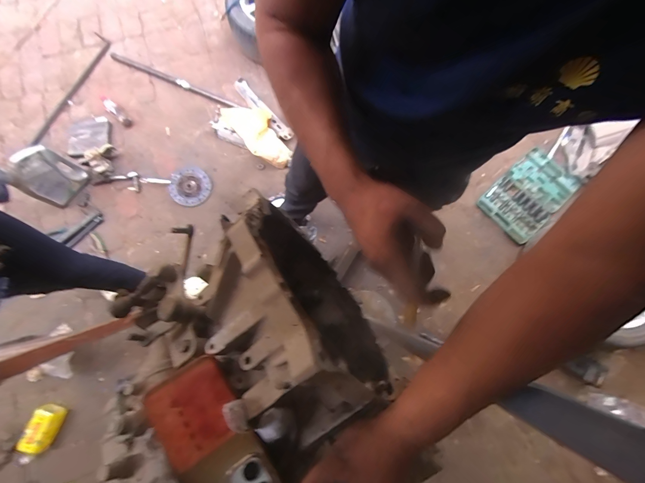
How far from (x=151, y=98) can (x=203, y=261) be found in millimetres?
996

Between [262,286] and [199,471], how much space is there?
0.184 metres

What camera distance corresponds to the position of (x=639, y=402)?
1286mm

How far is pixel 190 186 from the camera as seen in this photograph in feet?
4.576

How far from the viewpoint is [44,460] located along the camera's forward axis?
107.4cm

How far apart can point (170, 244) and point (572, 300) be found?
1454 mm

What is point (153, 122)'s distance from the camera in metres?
1.492

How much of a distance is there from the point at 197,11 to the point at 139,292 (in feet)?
7.077

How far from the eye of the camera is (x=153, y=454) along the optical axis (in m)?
0.263

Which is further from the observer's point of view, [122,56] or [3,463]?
[122,56]

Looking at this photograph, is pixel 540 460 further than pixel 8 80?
No

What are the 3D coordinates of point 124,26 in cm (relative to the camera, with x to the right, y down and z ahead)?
(-122.7, -133.4, 172.0)

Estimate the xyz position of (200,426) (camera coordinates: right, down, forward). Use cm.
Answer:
(-11.9, 18.0, 27.0)

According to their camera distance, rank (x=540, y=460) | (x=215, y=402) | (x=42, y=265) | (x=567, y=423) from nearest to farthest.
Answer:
(x=567, y=423) → (x=215, y=402) → (x=42, y=265) → (x=540, y=460)

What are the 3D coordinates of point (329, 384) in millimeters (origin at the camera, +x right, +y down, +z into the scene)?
(7, 135, 261)

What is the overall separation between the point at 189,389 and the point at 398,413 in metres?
0.210

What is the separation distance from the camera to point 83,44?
162.4 cm

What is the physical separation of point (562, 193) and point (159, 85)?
7.468 ft

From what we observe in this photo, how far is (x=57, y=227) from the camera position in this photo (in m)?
1.350

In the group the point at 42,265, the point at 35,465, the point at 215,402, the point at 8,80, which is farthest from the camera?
the point at 8,80

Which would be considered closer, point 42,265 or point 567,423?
point 567,423

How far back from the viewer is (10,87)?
4.650ft

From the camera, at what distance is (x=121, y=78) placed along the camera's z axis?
1.569 m
